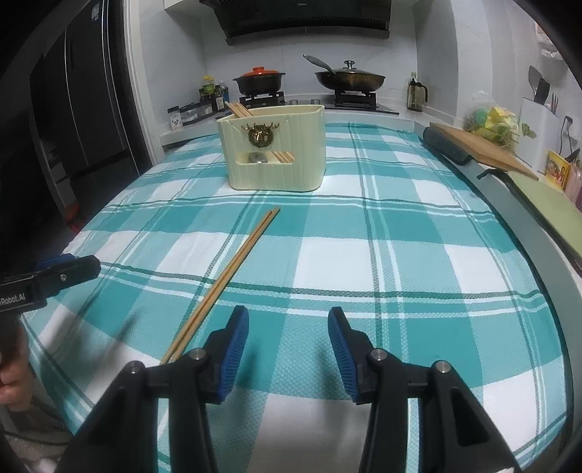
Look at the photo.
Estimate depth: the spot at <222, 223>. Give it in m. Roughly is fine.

0.29 m

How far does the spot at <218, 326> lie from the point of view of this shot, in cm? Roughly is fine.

18 cm

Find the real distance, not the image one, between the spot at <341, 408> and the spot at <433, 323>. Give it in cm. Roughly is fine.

11 cm

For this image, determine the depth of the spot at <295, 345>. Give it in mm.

162 mm

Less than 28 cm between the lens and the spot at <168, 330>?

yes

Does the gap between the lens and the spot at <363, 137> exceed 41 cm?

yes

